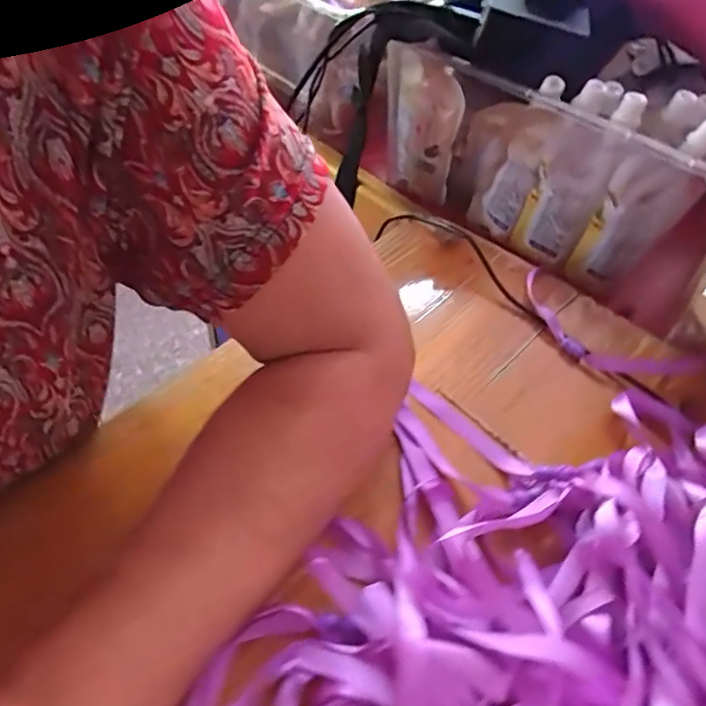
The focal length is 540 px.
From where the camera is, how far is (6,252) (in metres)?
0.193

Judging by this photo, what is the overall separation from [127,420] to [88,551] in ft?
0.246

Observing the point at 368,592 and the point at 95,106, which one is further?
the point at 368,592

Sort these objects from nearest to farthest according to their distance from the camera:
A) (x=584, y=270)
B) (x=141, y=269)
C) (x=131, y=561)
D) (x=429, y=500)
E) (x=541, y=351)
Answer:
(x=131, y=561)
(x=141, y=269)
(x=429, y=500)
(x=541, y=351)
(x=584, y=270)

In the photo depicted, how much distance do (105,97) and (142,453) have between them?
207mm

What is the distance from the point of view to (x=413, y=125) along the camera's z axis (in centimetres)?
49.3

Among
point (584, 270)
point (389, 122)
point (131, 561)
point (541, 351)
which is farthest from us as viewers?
point (389, 122)

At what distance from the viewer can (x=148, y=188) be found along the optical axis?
8.20 inches

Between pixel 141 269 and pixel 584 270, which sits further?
pixel 584 270

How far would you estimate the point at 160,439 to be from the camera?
32.9cm

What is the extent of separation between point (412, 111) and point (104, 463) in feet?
1.259

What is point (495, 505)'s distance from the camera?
277 mm

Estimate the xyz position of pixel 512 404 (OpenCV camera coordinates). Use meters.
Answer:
(0.116, 0.037, 0.394)

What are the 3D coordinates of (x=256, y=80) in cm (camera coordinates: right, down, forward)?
(-3.8, -10.8, 21.5)

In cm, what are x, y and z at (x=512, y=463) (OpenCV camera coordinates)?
(8.8, 6.1, 29.8)

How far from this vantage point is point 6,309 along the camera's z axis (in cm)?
20.5

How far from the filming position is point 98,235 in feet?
0.728

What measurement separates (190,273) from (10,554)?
7.19 inches

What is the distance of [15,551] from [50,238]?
17.9 cm

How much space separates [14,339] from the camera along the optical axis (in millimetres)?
215

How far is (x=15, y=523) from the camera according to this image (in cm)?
28.7

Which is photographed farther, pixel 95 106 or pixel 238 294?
pixel 238 294

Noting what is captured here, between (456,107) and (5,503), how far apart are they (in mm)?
425
